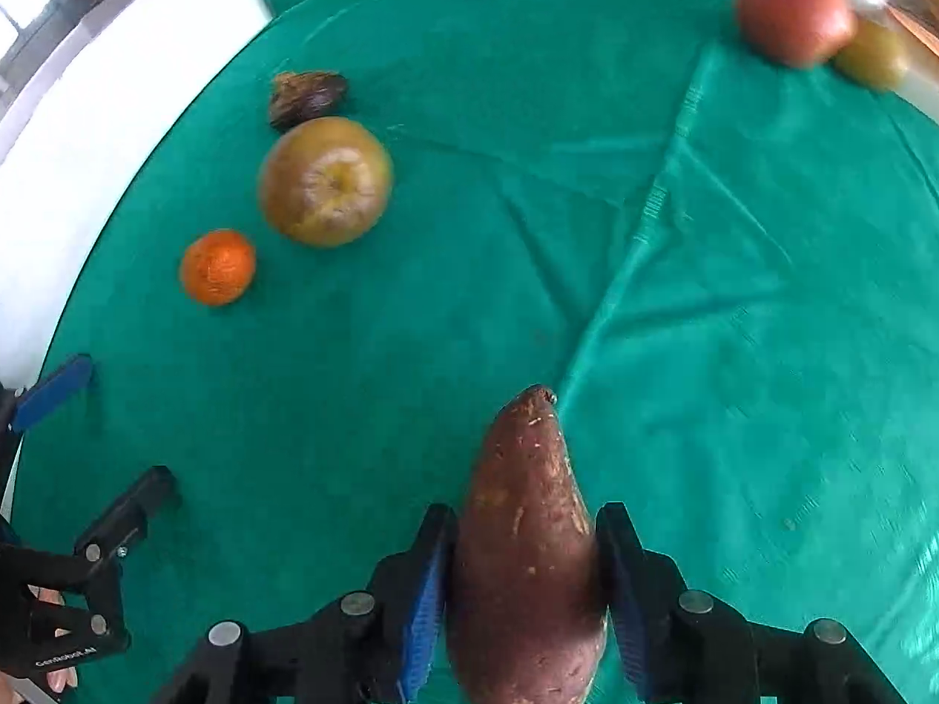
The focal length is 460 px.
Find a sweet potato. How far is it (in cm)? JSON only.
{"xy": [526, 627], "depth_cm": 8.6}
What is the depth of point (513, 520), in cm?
9.1
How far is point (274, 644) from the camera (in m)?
0.065
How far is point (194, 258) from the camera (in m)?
0.138
